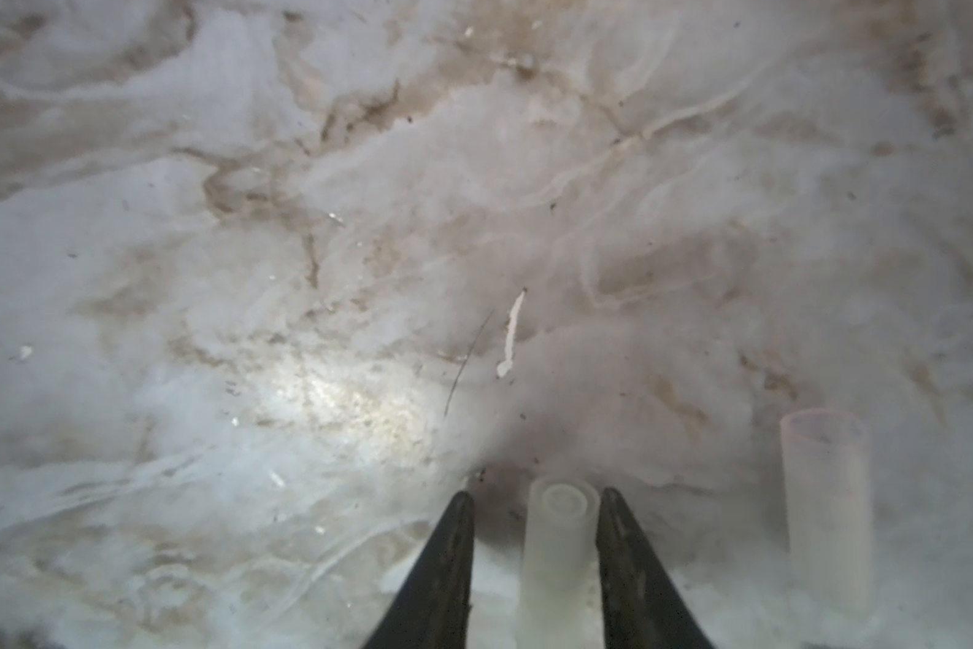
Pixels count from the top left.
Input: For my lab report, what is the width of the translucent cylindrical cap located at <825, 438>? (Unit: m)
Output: 0.019 meters
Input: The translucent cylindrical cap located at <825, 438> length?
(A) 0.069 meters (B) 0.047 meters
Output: B
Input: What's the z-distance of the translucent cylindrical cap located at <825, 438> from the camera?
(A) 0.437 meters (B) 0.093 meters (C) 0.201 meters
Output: B
